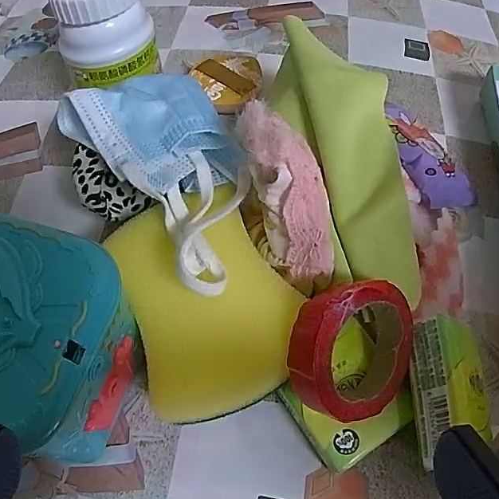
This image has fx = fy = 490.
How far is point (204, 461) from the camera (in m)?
0.21
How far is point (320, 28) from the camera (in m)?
0.34
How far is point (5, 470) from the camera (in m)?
0.10
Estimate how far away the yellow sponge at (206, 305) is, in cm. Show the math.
Real span ≈ 6.2 cm
Endpoints: (138, 326), (286, 282)
Span in pixels = √((286 - 138)² + (326 - 282)²) = 154 px
Distance from the camera = focal length · real span / span in pixels = 490 · 6.2 / 154 = 19.7 cm
